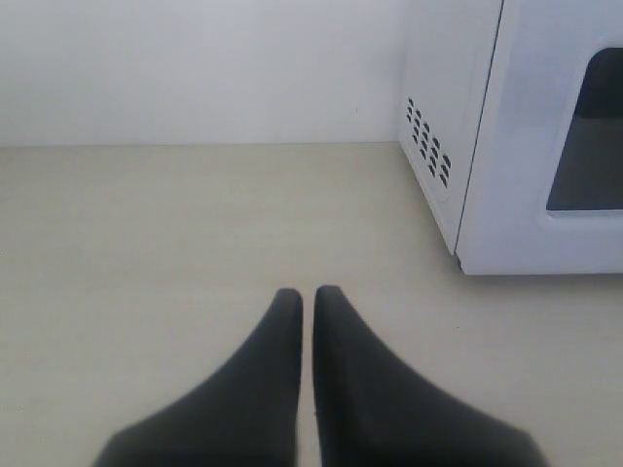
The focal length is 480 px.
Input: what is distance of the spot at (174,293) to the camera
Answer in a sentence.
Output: From the look of it, the spot at (174,293) is 29.3 cm from the camera.
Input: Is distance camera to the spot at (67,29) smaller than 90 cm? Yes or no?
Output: yes
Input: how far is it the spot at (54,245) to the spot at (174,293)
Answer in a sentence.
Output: The direct distance between the spot at (54,245) and the spot at (174,293) works out to 11.0 cm.
